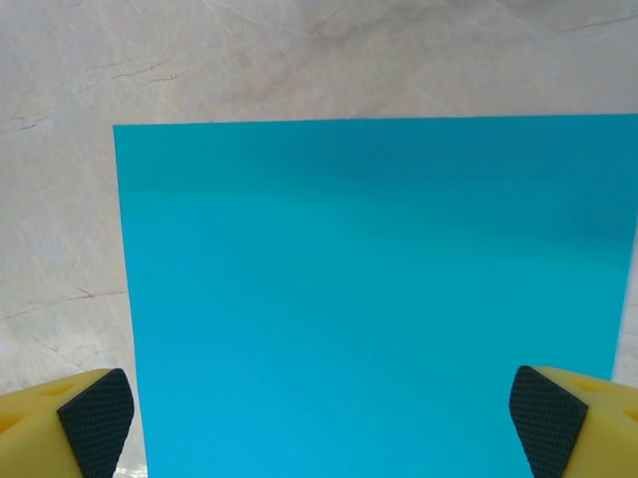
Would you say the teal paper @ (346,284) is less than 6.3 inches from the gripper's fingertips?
Yes.
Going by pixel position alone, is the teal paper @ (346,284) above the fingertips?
Yes.
